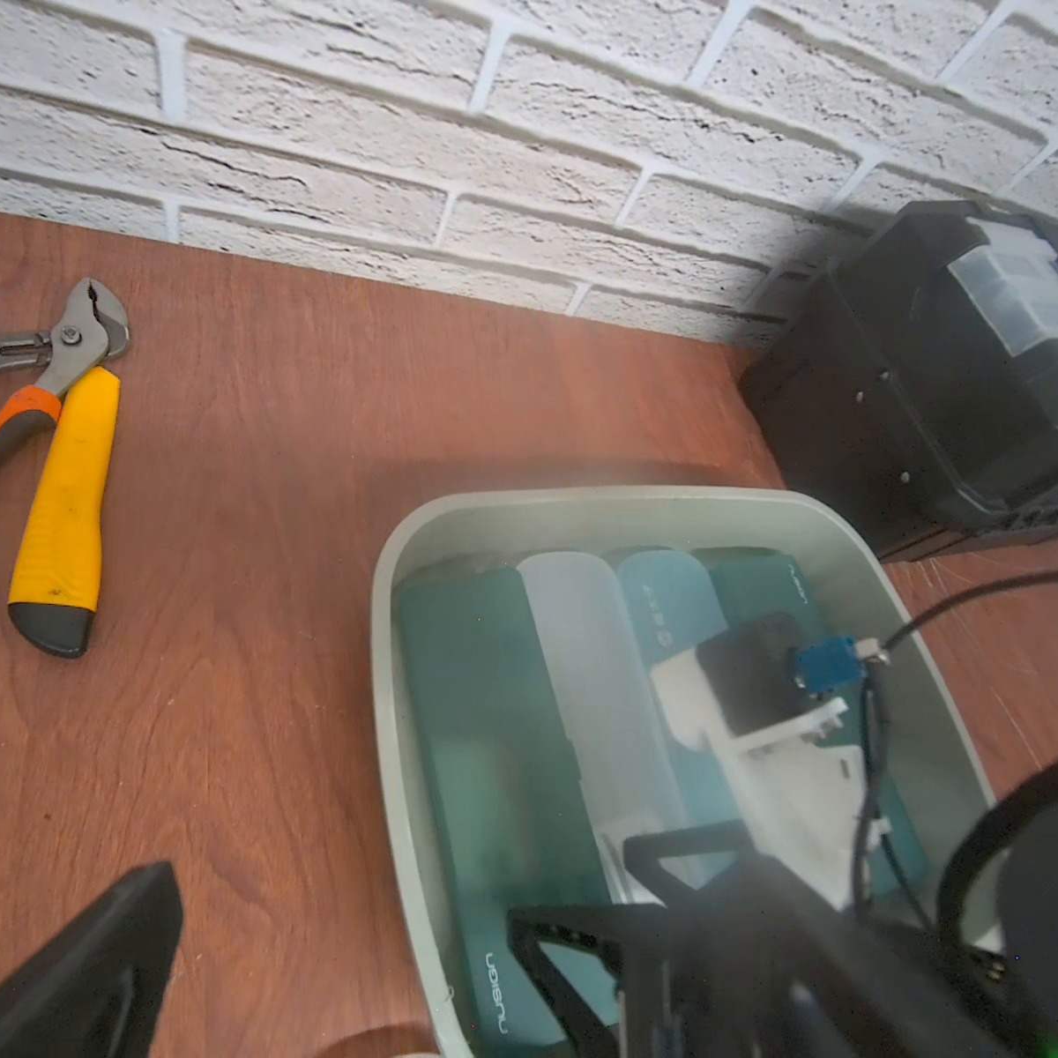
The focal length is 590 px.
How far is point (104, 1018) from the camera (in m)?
0.074
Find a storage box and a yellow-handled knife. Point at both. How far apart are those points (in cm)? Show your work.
Storage box: pixel (485, 526), depth ≈ 32.9 cm
Yellow-handled knife: pixel (55, 575), depth ≈ 27.6 cm
Gap across the image ≈ 20.3 cm
Depth gap = 32.9 - 27.6 = 5.3 cm
Distance = sqrt(gap across the image^2 + depth gap^2) = sqrt(20.3^2 + 5.3^2) = 21.0 cm
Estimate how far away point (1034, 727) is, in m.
0.471
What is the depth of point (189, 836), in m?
0.265
